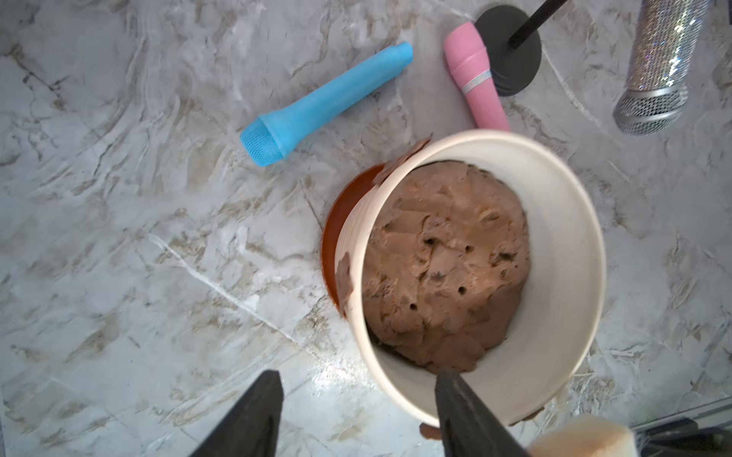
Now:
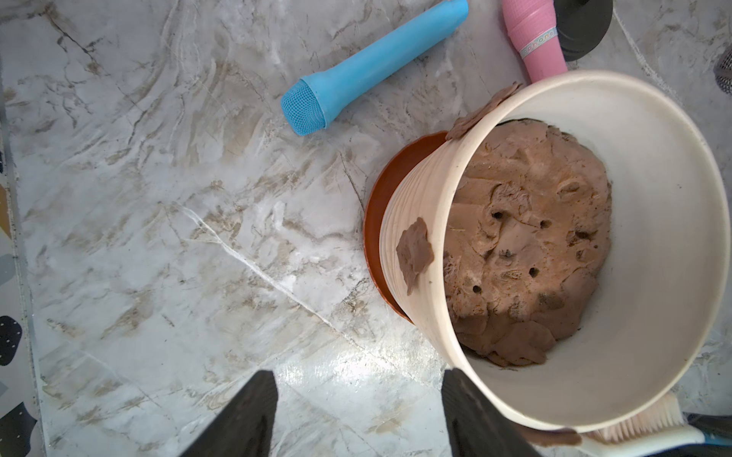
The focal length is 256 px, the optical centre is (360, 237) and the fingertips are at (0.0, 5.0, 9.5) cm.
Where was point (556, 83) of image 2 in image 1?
[459, 140]
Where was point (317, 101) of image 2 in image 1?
[273, 137]
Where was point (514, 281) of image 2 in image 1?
[445, 298]
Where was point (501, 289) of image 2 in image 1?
[434, 306]
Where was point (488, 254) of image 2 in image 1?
[421, 276]
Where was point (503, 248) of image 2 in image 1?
[435, 270]
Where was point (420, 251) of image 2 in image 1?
[344, 283]
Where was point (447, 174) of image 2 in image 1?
[366, 216]
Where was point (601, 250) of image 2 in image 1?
[520, 269]
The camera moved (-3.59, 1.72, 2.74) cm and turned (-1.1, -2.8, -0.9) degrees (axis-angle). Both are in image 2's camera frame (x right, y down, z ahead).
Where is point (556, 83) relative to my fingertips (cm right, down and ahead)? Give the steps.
Match in image 1: (459, 140)
Lens distortion: small
Without the rotation = (459, 140) rotated by (1.1, 2.8, 0.9) degrees = (476, 134)
Shift in x = 476 − 556 = -80 px
Pixels from centre = 476 − 360 = 116 px
Depth = (focal length × move right − pixels from centre × move ahead) / shift = (256 × (-3.59) − 116 × 2.74) / (-80) = (-919.04 − 317.84) / (-80) = -1236.88 / (-80) = 15.5 cm
Right of the camera ≈ 11.9 cm
Down from the camera ≈ -8.8 cm
Offset = (right, down, depth) − fingertips = (11.9, -8.8, 15.5) − (0.0, 5.0, 9.5) = (11.9, -13.8, 6.0) cm
Between the fingers? no
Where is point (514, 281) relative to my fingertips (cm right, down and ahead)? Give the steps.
Match in image 1: (445, 298)
Lens distortion: small
Without the rotation = (445, 298) rotated by (1.1, 2.8, 0.9) degrees = (458, 295)
Shift in x = 458 − 514 = -56 px
Pixels from centre = 458 − 360 = 98 px
Depth = (focal length × move right − pixels from centre × move ahead) / shift = (256 × (-3.59) − 98 × 2.74) / (-56) = (-919.04 − 268.52) / (-56) = -1187.56 / (-56) = 21.2 cm
Right of the camera ≈ 12.8 cm
Down from the camera ≈ 3.3 cm
Offset = (right, down, depth) − fingertips = (12.8, 3.3, 21.2) − (0.0, 5.0, 9.5) = (12.8, -1.7, 11.7) cm
Between the fingers? no
